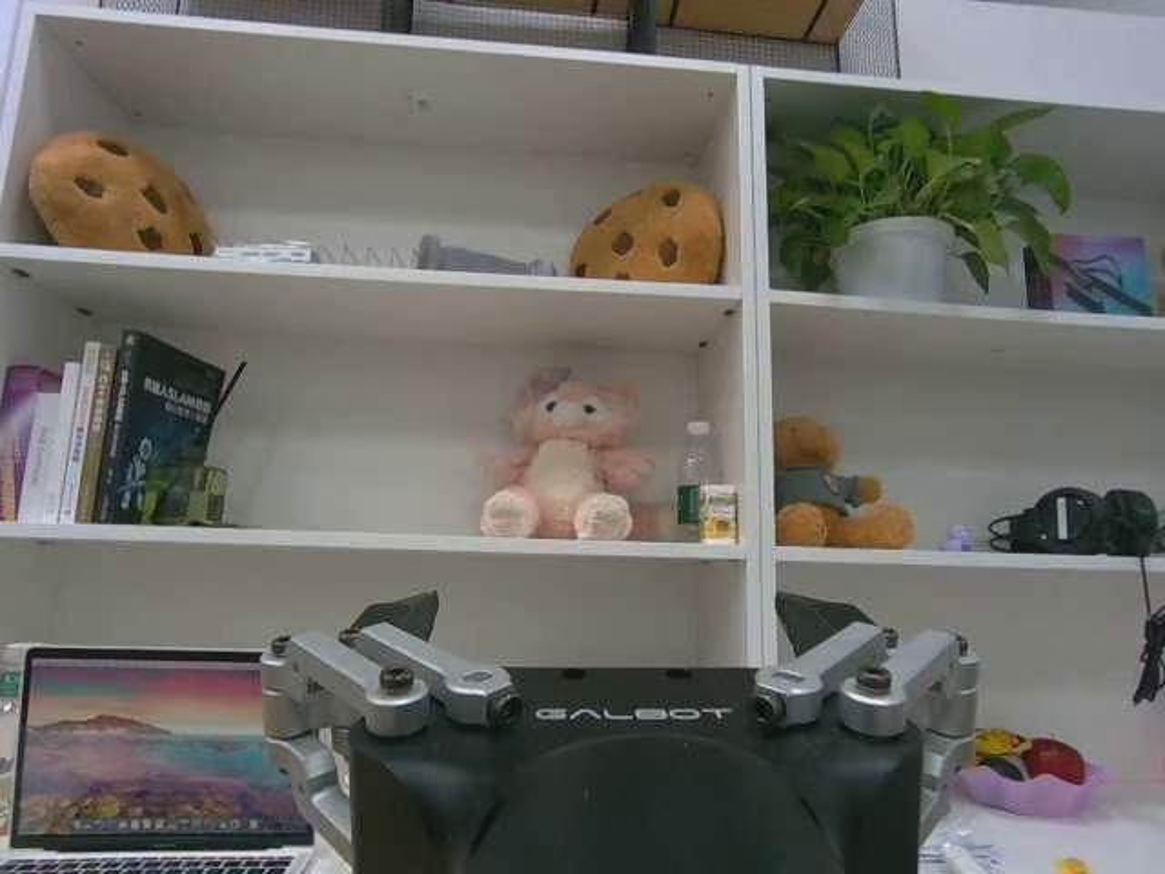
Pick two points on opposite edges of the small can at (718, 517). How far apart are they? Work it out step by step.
True size ≈ 7.6 cm
Opposite edges: (717, 484), (720, 542)
Apparent size = sqrt((720 - 717)^2 + (542 - 484)^2) = 58 px
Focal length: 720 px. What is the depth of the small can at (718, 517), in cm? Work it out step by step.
Depth = focal length * true size / apparent size = 720 * 7.6 / 58 = 94.3 cm
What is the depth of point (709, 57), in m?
1.338
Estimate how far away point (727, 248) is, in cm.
103.8
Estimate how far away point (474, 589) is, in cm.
109.0
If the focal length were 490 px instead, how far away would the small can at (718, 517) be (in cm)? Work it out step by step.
Depth = focal length * true size / apparent size = 490 * 7.6 / 58 = 64.2 cm
